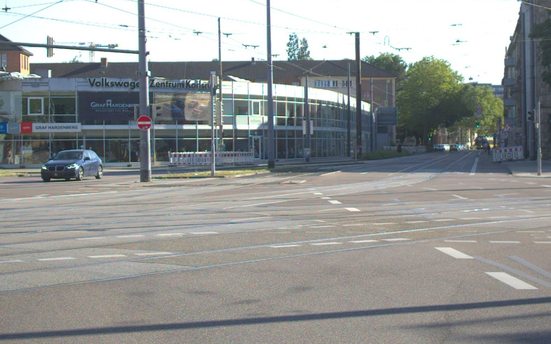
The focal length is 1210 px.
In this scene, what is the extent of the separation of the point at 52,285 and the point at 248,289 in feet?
7.04

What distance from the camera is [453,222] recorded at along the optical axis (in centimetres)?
2286

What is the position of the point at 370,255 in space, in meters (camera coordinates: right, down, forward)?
(1.30, 1.13, 16.51)

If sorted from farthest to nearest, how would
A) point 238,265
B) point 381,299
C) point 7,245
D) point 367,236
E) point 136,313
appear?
point 367,236 → point 7,245 → point 238,265 → point 381,299 → point 136,313

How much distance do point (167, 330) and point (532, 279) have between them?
5.59m

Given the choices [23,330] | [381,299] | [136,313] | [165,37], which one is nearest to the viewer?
[23,330]

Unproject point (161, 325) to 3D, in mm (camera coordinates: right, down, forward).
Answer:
(-987, 1325, 10496)

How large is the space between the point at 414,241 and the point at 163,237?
13.6ft

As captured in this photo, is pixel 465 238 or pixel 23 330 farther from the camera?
pixel 465 238

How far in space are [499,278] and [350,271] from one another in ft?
5.83

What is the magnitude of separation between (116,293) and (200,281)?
1310mm

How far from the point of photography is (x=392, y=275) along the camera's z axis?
14286 mm

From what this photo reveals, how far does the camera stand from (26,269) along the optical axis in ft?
49.0

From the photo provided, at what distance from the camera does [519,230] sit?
20794mm

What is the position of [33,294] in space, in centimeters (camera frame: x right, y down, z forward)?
(-248, 126, 1240)

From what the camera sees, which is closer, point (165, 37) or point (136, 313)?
point (136, 313)

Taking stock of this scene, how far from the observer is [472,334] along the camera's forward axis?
33.7 feet

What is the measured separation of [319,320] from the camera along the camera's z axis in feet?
35.8

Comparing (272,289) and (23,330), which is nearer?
(23,330)

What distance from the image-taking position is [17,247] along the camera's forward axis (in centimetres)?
1827

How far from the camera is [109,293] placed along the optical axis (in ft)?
41.1

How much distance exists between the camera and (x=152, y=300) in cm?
1198

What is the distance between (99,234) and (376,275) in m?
7.74
